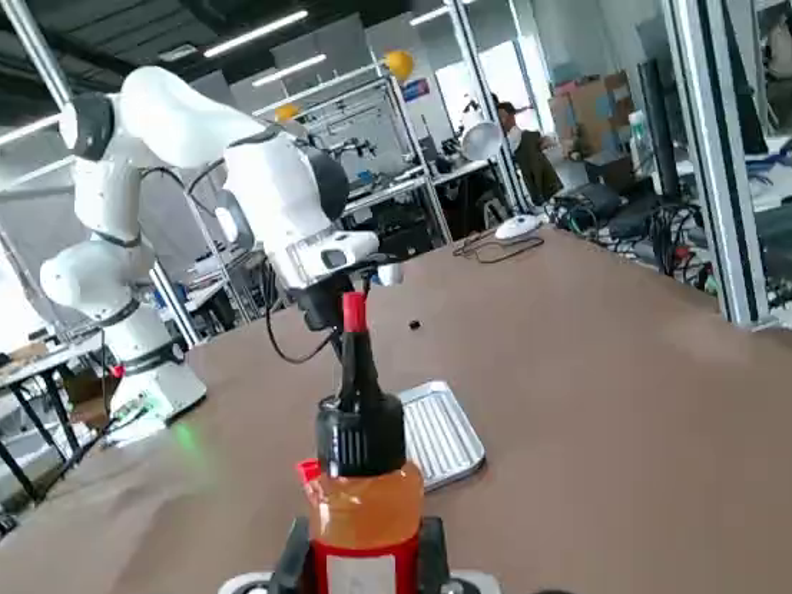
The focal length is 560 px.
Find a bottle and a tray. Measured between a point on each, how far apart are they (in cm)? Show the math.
Bottle: pixel (364, 490), depth ~ 12.6 cm
Tray: pixel (447, 451), depth ~ 66.4 cm
Difference across the image ~ 11.2 cm
Depth difference = 66.4 - 12.6 = 53.8 cm
Straight-line distance = sqrt(difference across the image**2 + depth difference**2) = sqrt(11.2**2 + 53.8**2) = 55.0 cm
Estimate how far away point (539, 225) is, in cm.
158.5
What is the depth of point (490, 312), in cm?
108.1
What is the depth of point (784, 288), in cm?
71.1
